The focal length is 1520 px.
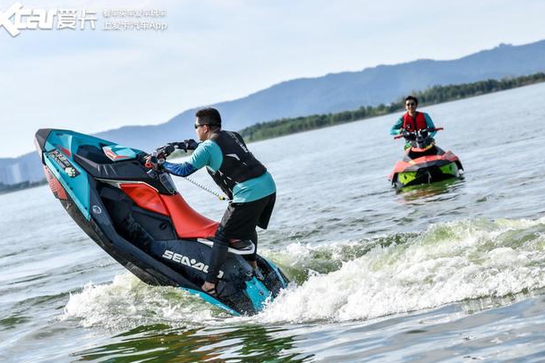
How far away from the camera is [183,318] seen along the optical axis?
16750 millimetres

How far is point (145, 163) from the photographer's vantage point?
15.9m

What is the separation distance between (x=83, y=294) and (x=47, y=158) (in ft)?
10.6

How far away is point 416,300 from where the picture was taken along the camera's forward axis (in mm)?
13474

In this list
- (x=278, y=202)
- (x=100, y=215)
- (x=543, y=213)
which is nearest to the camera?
(x=100, y=215)

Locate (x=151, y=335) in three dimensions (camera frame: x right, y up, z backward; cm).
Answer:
(-124, -159, -1569)

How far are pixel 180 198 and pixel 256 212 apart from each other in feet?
6.14

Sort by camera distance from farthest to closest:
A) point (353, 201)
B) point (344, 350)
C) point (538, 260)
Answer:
point (353, 201), point (538, 260), point (344, 350)

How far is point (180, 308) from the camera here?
17.5 meters

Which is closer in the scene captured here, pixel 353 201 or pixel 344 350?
pixel 344 350

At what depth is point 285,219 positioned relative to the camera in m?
32.5

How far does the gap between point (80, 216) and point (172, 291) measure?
2077mm

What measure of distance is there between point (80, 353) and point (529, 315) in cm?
539

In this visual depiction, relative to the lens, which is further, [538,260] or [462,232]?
[462,232]

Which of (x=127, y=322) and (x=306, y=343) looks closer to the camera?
(x=306, y=343)

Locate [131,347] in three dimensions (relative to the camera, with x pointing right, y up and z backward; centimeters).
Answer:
(-138, -162, -1488)

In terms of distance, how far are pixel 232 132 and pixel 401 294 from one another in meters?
2.56

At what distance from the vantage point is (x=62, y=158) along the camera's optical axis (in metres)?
17.1

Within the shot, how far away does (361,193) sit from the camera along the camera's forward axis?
1427 inches

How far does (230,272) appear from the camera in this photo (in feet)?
52.5

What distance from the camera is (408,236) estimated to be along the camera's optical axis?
824 inches

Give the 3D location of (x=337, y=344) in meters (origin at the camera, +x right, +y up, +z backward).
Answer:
(0.52, -1.30, -12.08)

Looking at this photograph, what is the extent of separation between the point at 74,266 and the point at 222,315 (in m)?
12.5
